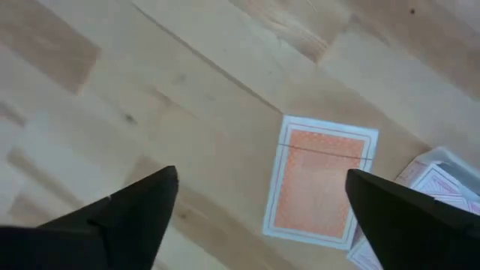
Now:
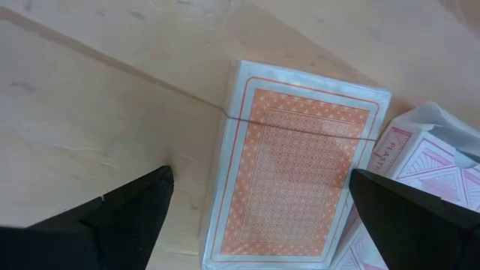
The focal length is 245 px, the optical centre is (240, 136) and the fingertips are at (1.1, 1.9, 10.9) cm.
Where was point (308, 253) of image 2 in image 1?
[332, 234]
